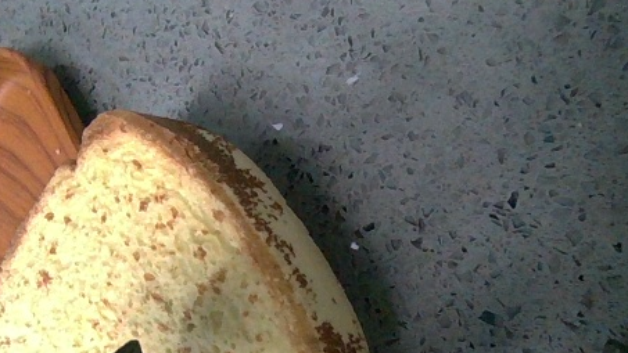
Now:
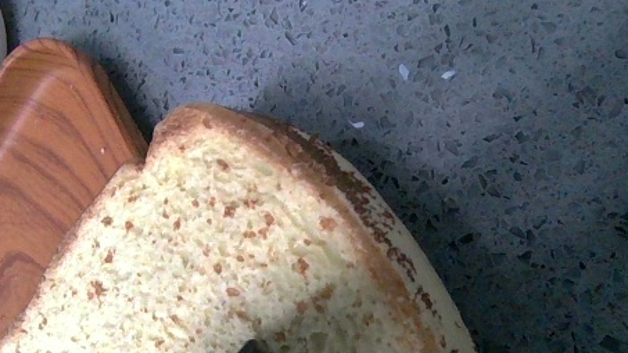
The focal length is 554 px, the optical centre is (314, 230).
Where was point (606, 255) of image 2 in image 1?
[482, 239]
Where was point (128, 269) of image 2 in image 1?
[68, 259]
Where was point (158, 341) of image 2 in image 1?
[94, 322]
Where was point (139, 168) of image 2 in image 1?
[72, 168]
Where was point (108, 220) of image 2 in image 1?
[51, 216]
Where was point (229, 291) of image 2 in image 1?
[146, 276]
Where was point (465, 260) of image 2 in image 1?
[368, 246]
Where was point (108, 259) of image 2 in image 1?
[52, 250]
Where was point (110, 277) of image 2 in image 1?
[54, 267]
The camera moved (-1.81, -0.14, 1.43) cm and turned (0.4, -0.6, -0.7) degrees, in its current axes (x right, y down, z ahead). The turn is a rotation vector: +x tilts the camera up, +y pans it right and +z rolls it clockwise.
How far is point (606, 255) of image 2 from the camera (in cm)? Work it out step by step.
Same point in image 1: (482, 239)
Lens distortion: small
Corrected for the turn = (482, 239) rotated by (-0.4, 0.6, 0.7) degrees = (488, 245)
Parallax in x = 488 − 606 = -118 px
Pixels from centre = 488 − 314 = 174 px
Depth = (focal length × move right − pixels from centre × move ahead) / parallax = (554 × (-1.81) − 174 × 1.43) / (-118) = (-1002.74 − 248.82) / (-118) = -1251.56 / (-118) = 10.6 cm
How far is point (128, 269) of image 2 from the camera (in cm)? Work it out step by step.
Same point in image 1: (68, 259)
Lens distortion: small
Corrected for the turn = (68, 259) rotated by (-0.4, 0.6, 0.7) degrees = (74, 260)
Parallax in x = 74 − 128 = -54 px
Pixels from centre = 74 − 314 = -240 px
Depth = (focal length × move right − pixels from centre × move ahead) / parallax = (554 × (-1.81) − (-240) × 1.43) / (-54) = (-1002.74 − (-343.2)) / (-54) = -659.54 / (-54) = 12.2 cm
